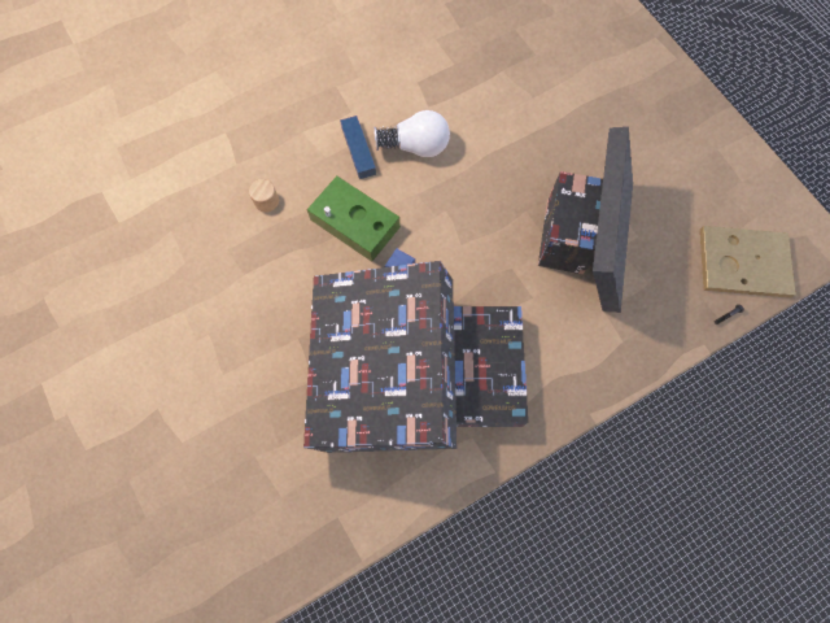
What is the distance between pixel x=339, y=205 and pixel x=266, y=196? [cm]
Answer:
7 cm
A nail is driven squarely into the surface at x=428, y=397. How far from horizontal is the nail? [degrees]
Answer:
73°
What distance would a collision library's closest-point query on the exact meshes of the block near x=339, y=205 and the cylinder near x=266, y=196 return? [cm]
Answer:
4 cm
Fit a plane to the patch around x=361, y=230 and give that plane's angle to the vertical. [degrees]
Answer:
90°
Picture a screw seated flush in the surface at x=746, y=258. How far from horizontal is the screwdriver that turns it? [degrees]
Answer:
90°
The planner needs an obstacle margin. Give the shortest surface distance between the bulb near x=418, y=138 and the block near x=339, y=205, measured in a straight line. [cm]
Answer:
5 cm
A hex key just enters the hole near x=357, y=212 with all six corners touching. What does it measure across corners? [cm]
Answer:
2 cm
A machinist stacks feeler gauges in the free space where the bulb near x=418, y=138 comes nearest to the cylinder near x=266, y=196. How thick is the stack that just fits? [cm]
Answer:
11 cm
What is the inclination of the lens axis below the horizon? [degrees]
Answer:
71°
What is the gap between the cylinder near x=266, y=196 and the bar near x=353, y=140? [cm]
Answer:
9 cm
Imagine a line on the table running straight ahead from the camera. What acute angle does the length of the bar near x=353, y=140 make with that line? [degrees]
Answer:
19°
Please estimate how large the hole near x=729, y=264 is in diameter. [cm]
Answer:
2 cm
